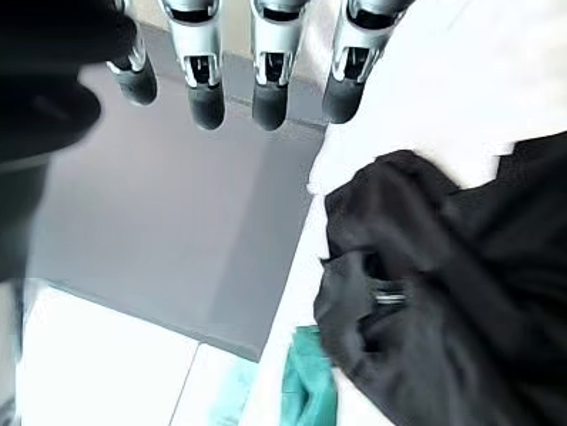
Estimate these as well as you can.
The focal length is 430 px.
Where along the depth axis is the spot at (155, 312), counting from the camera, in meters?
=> 1.431 meters
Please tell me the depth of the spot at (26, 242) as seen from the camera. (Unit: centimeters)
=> 7.7 centimeters
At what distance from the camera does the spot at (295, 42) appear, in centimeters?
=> 15.0 centimeters
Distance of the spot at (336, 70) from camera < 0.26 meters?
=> Yes
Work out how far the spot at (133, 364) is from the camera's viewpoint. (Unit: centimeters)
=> 145.0 centimeters
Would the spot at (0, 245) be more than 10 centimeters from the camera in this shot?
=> No
